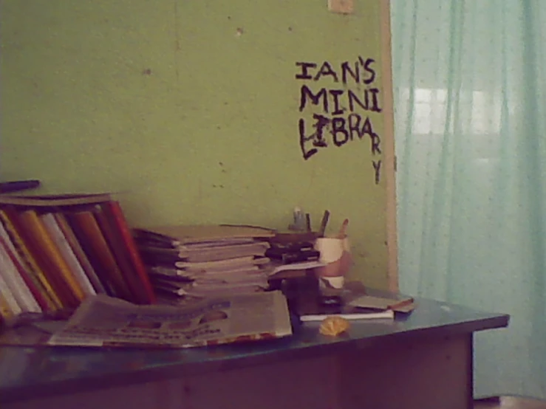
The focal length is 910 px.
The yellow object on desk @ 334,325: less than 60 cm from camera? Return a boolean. false
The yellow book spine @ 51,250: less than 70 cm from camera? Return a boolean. false
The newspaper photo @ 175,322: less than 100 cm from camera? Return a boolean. false
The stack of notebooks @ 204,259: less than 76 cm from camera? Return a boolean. false
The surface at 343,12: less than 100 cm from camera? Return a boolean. false
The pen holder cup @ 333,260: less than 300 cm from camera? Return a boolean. true
